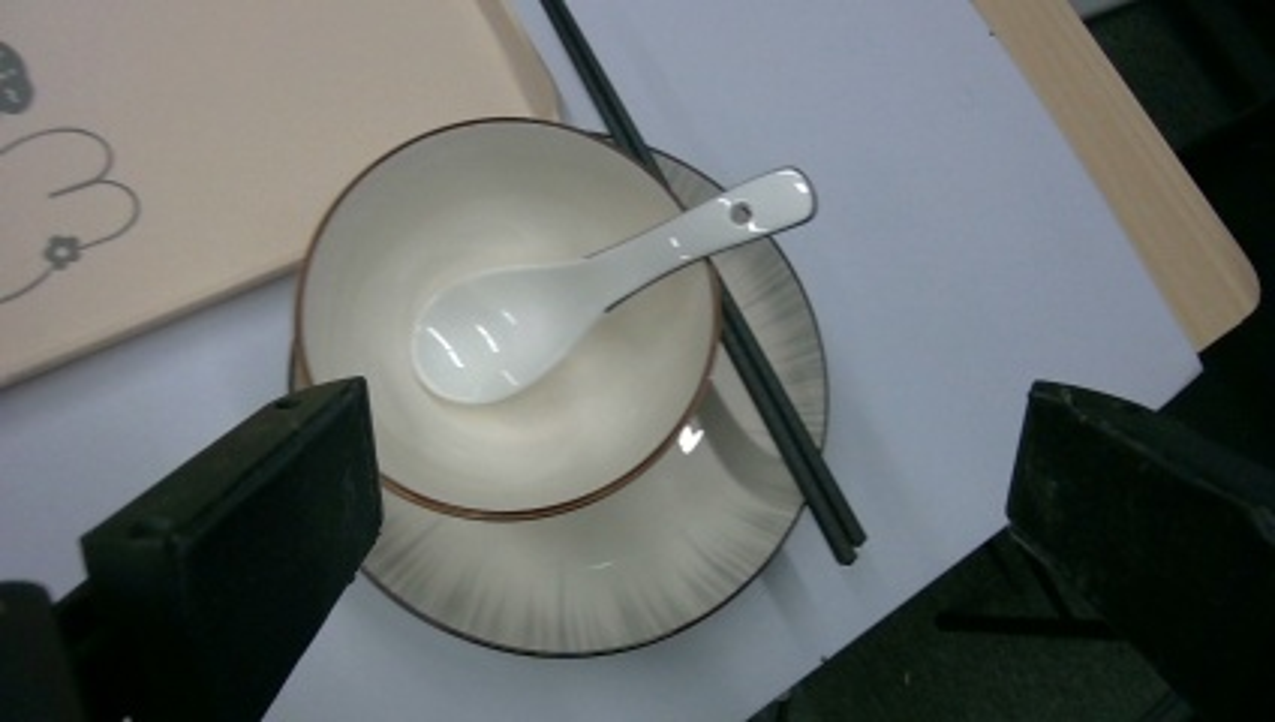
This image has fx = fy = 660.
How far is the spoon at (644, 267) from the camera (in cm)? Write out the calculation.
Real size ≈ 13.4 cm
Opposite edges: (419, 370), (810, 192)
Size in the image = sqrt((810 - 419)^2 + (370 - 192)^2) = 430 px
Distance = focal length * real size / size in the image = 660 * 13.4 / 430 = 20.6 cm
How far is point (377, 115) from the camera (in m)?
0.259
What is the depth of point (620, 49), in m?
0.294
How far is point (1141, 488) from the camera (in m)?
0.070
